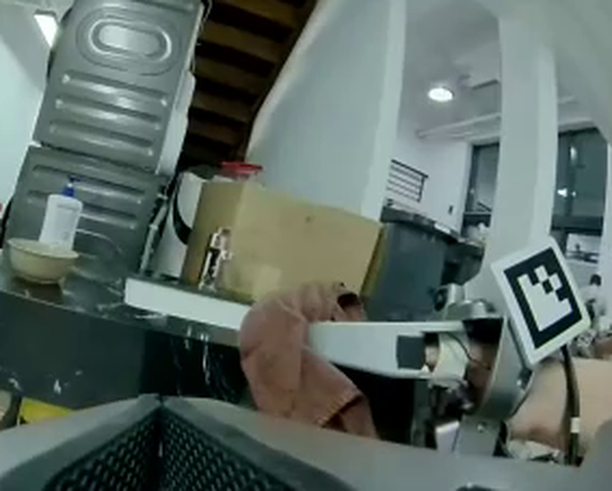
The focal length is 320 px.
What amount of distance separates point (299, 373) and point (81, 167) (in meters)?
1.090

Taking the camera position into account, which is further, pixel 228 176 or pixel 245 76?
pixel 245 76

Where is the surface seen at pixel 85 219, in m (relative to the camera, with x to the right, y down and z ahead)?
(-0.740, -0.095, 0.941)

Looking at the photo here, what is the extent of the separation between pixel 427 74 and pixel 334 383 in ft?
13.380

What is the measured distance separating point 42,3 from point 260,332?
3449mm

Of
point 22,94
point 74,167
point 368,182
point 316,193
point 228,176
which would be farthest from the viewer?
point 22,94

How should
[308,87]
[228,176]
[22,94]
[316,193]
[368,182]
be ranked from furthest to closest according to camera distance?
1. [22,94]
2. [308,87]
3. [316,193]
4. [368,182]
5. [228,176]

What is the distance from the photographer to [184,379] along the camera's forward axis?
0.415 m

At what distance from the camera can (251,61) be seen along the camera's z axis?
221.1 centimetres

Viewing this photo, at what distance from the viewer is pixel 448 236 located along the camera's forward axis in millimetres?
1803

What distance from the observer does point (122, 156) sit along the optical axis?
98.4 cm

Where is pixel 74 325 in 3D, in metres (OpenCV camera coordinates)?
(-0.286, 0.109, 0.339)

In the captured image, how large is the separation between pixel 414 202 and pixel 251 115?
3.250 metres

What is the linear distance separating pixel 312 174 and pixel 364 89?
0.512 meters

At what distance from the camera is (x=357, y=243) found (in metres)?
1.175

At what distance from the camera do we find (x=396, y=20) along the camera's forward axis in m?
1.478

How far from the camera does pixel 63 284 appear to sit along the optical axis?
42.3 cm

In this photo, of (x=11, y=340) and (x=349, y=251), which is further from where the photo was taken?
(x=349, y=251)

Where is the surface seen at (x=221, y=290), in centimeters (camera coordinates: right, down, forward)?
(-23.0, 13.0, 90.8)

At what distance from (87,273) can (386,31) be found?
163.1 centimetres

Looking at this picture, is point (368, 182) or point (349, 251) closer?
point (349, 251)

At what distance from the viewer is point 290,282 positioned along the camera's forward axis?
1064 mm

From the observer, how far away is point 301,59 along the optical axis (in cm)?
232.5
